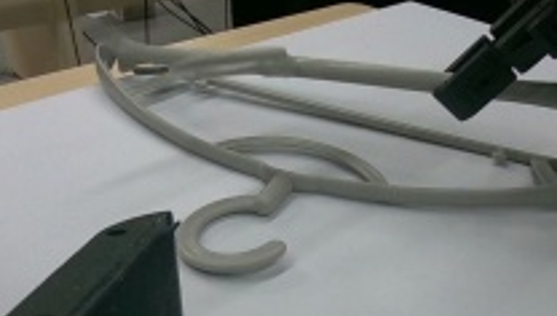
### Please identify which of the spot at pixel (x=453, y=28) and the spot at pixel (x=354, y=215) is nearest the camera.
Between the spot at pixel (x=453, y=28) and the spot at pixel (x=354, y=215), the one that comes first in depth is the spot at pixel (x=354, y=215).

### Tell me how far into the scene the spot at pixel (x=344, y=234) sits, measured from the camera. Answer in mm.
The depth of the spot at pixel (x=344, y=234) is 315 millimetres.

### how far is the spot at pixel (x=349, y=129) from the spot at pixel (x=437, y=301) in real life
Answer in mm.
The Euclidean distance from the spot at pixel (x=437, y=301) to the spot at pixel (x=349, y=129) measures 179 millimetres.

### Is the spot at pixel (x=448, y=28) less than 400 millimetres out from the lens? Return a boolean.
False

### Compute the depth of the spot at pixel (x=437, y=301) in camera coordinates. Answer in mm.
Measured from the camera, the spot at pixel (x=437, y=301) is 269 millimetres away.

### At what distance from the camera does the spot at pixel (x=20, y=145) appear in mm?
The estimated depth of the spot at pixel (x=20, y=145) from the camera is 402 millimetres.

